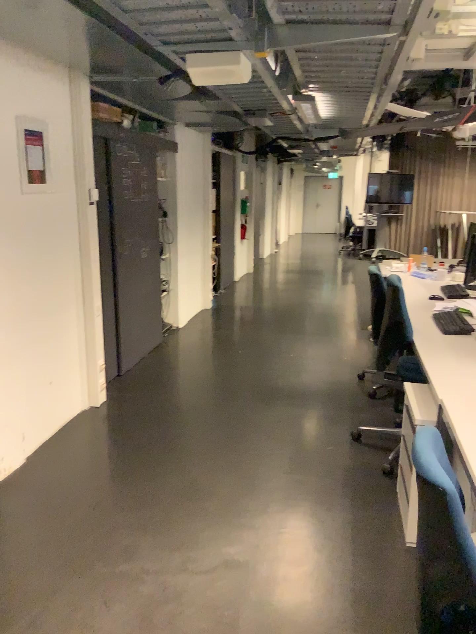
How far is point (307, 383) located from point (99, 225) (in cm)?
201

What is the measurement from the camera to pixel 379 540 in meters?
2.34

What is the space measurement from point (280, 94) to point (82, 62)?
1.26m

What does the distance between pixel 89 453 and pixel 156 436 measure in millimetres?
432

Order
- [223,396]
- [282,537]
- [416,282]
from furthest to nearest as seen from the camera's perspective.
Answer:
[416,282] → [223,396] → [282,537]

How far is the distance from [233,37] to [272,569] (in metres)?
2.18

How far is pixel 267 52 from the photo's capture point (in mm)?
2371

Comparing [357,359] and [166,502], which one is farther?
[357,359]

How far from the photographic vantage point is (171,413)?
3668mm

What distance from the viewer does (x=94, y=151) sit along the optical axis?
11.5 feet

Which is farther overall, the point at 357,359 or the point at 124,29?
the point at 357,359

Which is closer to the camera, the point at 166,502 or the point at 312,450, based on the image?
the point at 166,502

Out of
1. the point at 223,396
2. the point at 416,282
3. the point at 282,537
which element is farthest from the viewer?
the point at 416,282

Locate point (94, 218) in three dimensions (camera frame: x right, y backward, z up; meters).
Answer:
(-0.95, -3.51, 0.61)

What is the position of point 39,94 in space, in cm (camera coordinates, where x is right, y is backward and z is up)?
(-111, -296, 122)

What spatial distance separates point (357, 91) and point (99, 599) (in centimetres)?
322

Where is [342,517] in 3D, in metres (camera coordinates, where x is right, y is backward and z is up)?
(0.50, -2.50, -0.99)

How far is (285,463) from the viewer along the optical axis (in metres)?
3.01

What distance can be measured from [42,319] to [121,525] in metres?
1.32

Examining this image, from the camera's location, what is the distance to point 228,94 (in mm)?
3500

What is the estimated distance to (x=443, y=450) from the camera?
144 cm

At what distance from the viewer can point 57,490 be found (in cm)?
270

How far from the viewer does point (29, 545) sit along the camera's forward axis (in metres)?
2.29
